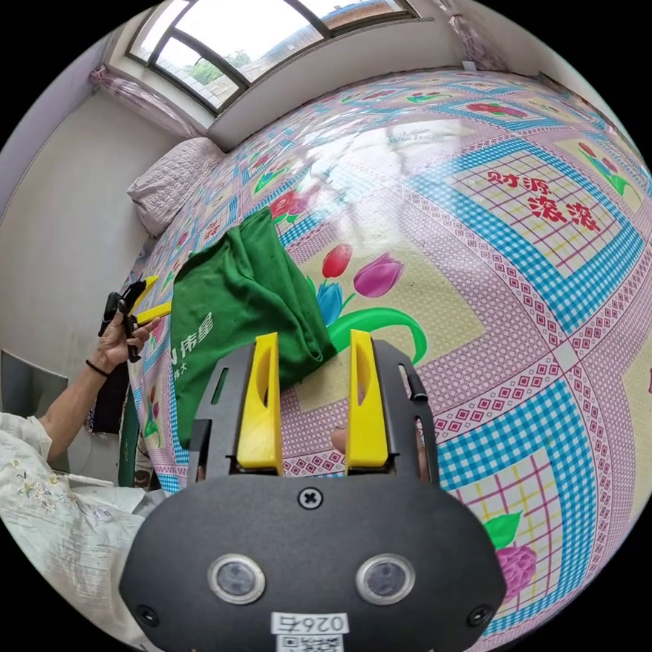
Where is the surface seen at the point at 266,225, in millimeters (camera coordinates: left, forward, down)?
(103, 336, -179)

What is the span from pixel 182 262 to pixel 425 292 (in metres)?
0.79

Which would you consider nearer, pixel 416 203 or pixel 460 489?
pixel 460 489

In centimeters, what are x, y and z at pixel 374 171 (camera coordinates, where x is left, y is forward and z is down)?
(-8.0, 28.0, -24.8)

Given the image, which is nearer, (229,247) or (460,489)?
(460,489)

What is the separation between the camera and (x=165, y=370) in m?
0.39

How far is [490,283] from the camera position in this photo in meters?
0.14

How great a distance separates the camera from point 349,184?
29.4 cm

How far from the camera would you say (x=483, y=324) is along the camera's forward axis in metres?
0.14

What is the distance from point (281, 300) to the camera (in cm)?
23.0

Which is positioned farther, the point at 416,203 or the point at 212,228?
the point at 212,228

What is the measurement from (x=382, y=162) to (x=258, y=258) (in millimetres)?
258

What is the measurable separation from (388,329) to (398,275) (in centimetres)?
5.6

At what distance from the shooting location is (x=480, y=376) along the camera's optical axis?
0.414ft

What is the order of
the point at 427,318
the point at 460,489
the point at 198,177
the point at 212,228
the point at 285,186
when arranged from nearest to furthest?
1. the point at 460,489
2. the point at 427,318
3. the point at 285,186
4. the point at 212,228
5. the point at 198,177

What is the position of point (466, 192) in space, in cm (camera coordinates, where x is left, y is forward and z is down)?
(-16.4, 18.4, -15.7)

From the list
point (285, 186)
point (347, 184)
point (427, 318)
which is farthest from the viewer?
point (285, 186)

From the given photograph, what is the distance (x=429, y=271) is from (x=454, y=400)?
11.4 cm

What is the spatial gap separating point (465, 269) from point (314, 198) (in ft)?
0.91

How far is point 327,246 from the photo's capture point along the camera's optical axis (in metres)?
0.26

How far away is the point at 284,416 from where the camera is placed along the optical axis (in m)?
0.19

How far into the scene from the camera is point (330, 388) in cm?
18.0

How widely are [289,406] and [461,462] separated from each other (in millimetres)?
159
